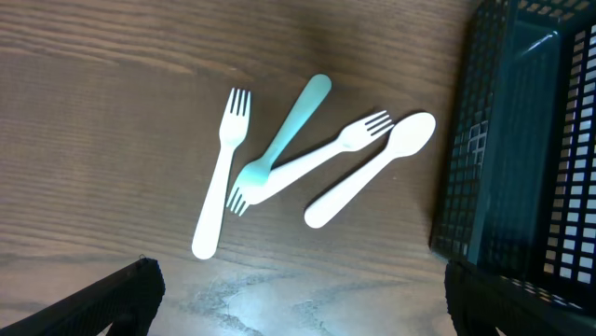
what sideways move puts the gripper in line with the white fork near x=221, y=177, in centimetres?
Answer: 7.5 cm left
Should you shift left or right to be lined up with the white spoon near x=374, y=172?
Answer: Right
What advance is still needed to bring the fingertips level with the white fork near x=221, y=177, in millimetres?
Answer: 185 mm
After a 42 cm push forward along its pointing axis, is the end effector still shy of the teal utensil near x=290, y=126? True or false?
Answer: False
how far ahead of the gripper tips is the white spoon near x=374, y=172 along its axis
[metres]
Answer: 0.193 m
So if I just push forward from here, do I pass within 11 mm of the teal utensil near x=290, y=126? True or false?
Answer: False
